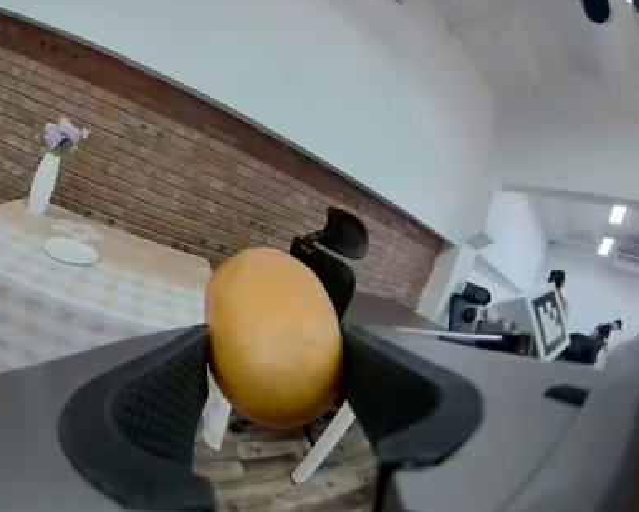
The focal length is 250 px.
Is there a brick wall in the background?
Yes, there is.
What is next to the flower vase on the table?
A round white plate-like object
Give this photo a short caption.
Gripper holding an orange-brown, egg-shaped object
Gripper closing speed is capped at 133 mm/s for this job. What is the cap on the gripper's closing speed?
133 mm/s
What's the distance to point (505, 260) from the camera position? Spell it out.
ten feet
